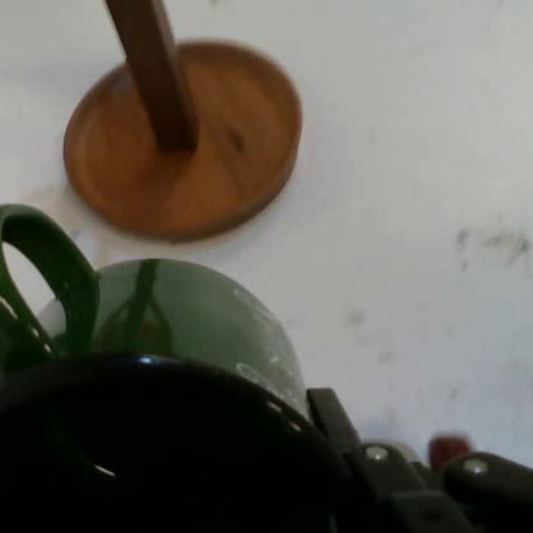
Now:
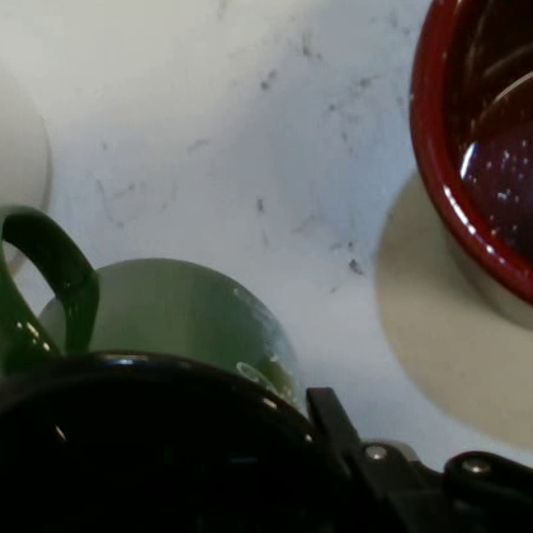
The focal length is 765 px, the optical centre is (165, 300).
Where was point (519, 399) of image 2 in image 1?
out of view
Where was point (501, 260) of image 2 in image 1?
out of view
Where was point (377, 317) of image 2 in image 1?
out of view
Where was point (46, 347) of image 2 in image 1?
on the gripper
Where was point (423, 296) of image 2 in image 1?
out of view
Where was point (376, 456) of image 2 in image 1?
on the gripper
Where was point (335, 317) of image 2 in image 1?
out of view
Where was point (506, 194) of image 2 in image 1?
out of view
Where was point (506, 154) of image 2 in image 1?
out of view
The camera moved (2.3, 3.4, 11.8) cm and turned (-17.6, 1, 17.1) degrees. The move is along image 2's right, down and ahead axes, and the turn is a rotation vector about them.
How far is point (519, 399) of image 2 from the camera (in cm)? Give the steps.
In image 1: out of view, so can't triangulate
Depth by eye ~ 21.9 cm
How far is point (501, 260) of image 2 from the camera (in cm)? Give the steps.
In image 1: out of view, so can't triangulate
Depth by eye ~ 14.3 cm
